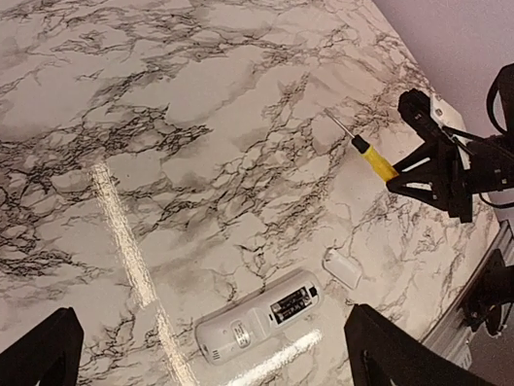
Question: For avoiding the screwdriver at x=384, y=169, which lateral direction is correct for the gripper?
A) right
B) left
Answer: B) left

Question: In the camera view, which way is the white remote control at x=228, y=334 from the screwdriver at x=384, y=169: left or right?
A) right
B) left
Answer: B) left

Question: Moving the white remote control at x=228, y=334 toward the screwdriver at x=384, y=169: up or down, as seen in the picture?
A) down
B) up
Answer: B) up

